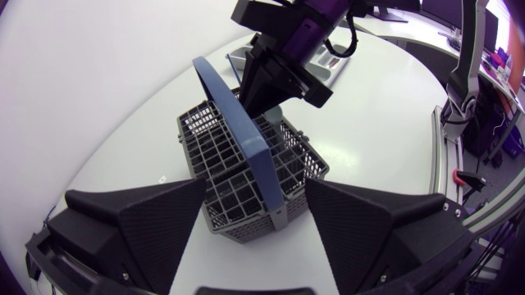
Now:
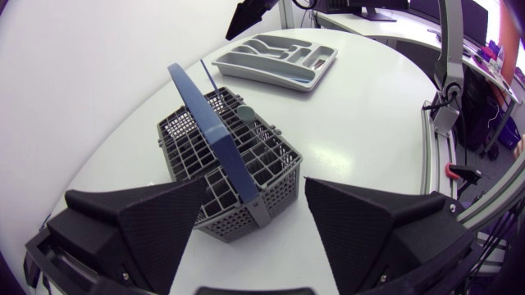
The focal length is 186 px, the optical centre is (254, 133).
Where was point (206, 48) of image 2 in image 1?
[218, 41]
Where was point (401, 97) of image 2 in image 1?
[413, 100]
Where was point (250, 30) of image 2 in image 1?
hidden
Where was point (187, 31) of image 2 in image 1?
[198, 24]
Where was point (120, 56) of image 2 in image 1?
[130, 48]
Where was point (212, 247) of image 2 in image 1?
[226, 247]
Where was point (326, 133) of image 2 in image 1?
[340, 134]
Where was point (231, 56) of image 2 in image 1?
[245, 51]
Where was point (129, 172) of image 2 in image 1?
[138, 167]
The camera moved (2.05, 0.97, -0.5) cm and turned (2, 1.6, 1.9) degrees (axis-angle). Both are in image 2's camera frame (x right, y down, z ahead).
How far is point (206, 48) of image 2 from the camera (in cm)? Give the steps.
Match in image 1: (218, 41)
Lens distortion: too large to triangulate
Depth ≈ 81.6 cm
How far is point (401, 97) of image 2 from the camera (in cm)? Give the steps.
Match in image 1: (413, 100)
Lens distortion: too large to triangulate
Depth ≈ 40.0 cm
